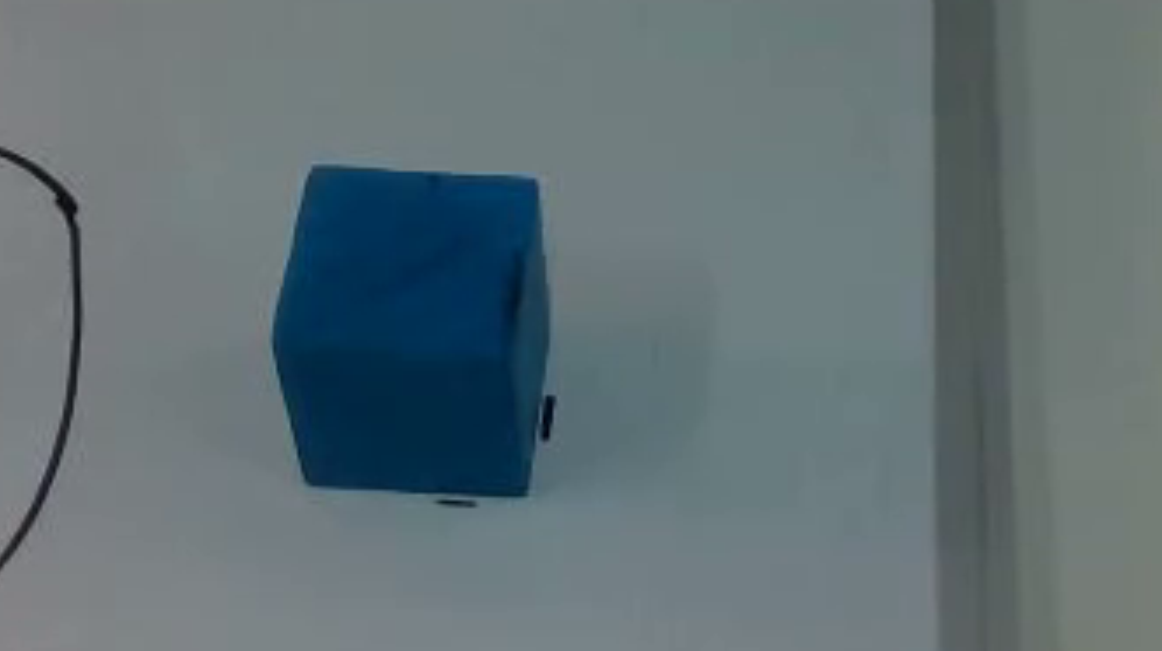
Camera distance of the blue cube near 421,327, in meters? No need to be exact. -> ~0.43 m.
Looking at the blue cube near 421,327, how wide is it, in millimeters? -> ~58 mm.
